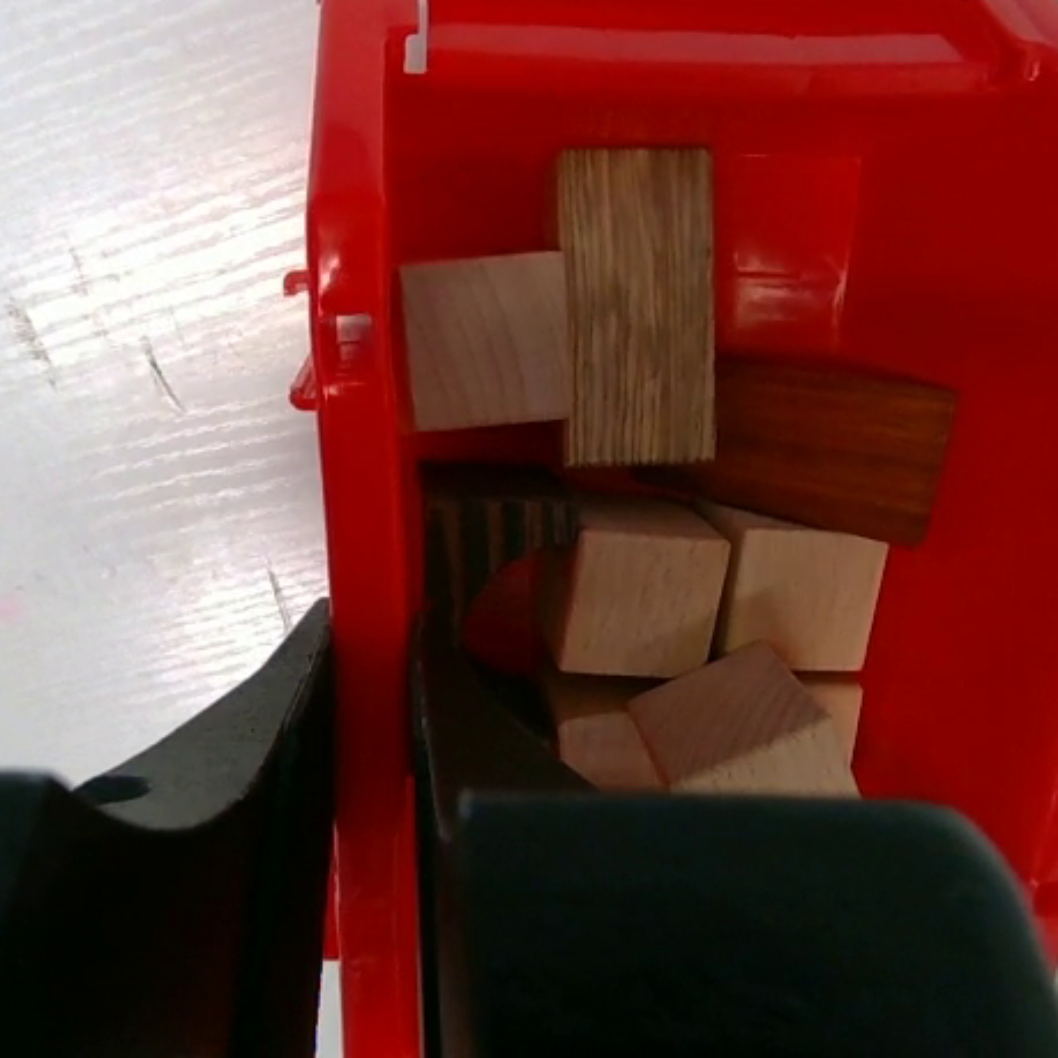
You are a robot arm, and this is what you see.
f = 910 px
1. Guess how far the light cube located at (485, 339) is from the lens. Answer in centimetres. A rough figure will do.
16 cm
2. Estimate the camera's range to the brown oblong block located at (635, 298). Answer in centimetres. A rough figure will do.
16 cm
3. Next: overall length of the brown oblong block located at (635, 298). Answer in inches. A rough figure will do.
2 in
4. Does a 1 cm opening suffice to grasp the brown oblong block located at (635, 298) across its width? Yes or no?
no
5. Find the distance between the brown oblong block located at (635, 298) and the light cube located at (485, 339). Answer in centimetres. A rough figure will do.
3 cm
